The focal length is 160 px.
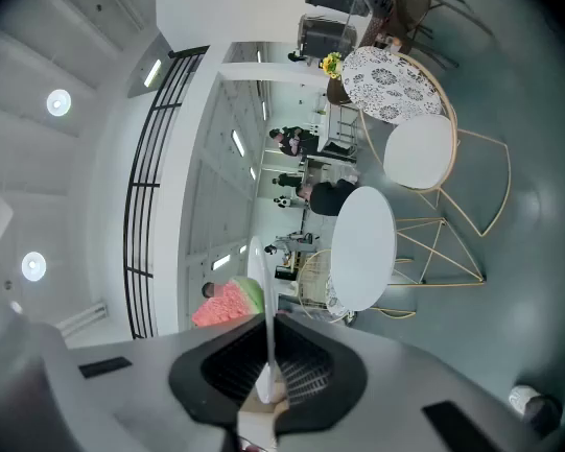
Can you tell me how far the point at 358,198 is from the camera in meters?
0.64

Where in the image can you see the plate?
[265,277]

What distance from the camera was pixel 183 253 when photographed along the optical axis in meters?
2.09

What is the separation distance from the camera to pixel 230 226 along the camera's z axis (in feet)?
16.40

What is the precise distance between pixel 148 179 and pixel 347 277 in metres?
3.06

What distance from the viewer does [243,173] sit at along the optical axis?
5550 mm

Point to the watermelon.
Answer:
(229, 304)

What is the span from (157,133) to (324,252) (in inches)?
166.71

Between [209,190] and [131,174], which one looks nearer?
[131,174]

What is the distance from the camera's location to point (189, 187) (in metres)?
2.05

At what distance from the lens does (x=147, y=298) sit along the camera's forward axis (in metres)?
2.08

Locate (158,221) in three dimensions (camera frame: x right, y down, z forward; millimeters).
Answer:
(-1768, -76, 1896)

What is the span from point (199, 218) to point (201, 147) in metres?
1.37

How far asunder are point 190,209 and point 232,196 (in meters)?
2.31

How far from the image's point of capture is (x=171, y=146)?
6.247ft

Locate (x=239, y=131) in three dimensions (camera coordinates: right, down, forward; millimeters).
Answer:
(-1287, -2941, 4388)

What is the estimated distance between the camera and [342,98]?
1.19m

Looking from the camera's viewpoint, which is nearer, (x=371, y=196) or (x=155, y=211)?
(x=371, y=196)
